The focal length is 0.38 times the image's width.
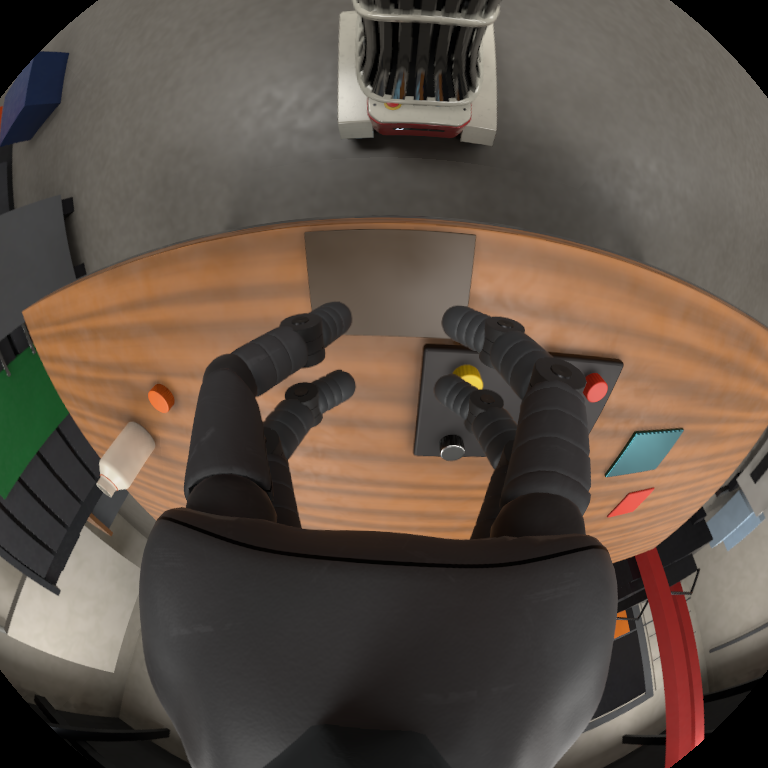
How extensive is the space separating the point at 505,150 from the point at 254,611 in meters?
1.16

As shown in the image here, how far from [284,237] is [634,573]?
4.15 m

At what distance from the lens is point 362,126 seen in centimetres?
62.4

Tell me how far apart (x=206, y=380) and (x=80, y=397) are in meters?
0.62

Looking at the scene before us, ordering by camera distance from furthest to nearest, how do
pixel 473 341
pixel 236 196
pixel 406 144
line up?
1. pixel 236 196
2. pixel 406 144
3. pixel 473 341

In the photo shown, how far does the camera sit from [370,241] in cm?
19.6

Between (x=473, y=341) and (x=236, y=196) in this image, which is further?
(x=236, y=196)

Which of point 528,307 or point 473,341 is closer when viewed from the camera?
point 473,341

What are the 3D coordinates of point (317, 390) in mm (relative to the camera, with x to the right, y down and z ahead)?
(-30, 3, 129)

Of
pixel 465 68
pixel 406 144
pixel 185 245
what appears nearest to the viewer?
pixel 185 245

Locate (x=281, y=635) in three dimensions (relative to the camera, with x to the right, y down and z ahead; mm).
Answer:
(-11, 27, 21)

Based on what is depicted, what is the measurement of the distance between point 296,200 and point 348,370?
0.93m

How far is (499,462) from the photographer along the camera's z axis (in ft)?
0.33

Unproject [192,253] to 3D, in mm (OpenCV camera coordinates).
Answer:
(-174, -119, 204)

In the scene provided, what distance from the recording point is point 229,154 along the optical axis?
740 mm

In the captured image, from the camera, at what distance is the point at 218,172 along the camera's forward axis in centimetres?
78.0

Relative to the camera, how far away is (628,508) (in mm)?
422

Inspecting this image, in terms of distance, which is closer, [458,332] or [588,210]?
[458,332]

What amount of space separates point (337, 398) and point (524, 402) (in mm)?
88

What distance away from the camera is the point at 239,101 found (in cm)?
60.4

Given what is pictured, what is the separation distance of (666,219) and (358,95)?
136.0cm

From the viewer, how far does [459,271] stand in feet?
0.67

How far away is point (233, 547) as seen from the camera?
0.102ft
